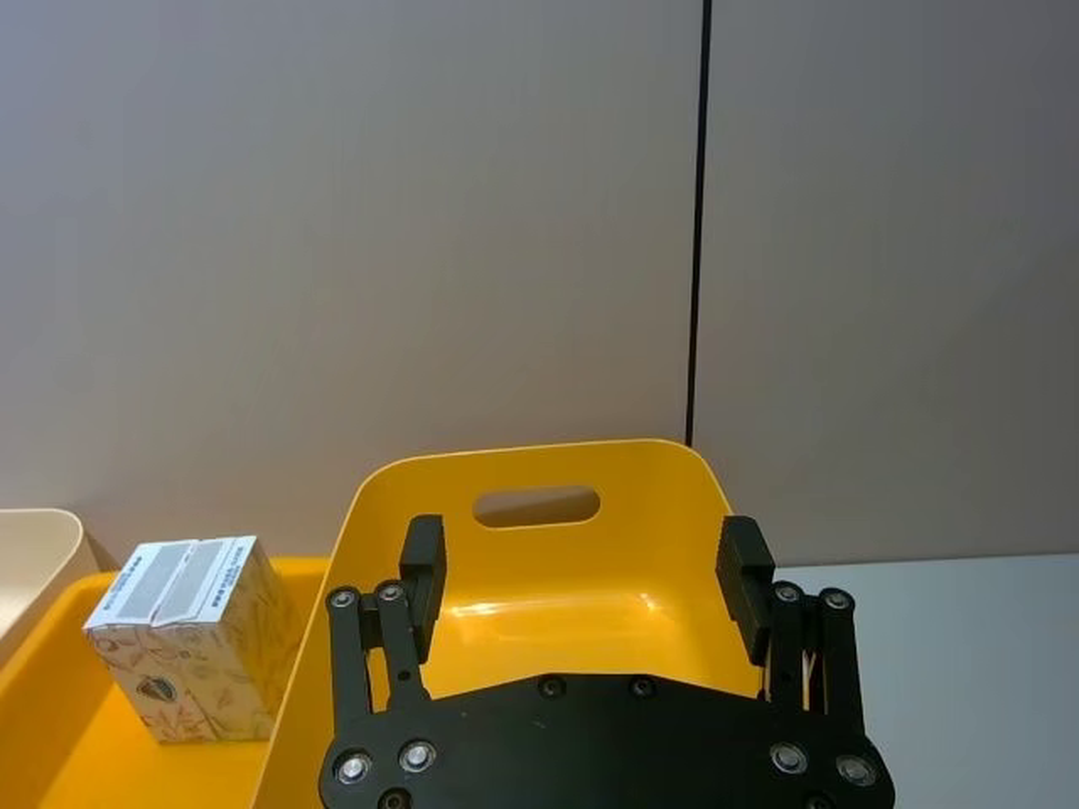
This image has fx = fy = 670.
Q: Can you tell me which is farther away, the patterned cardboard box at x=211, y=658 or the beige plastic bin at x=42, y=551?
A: the beige plastic bin
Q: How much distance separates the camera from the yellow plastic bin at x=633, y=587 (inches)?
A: ~17.5 inches
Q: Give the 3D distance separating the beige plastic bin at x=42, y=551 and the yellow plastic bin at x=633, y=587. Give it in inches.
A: ~16.1 inches
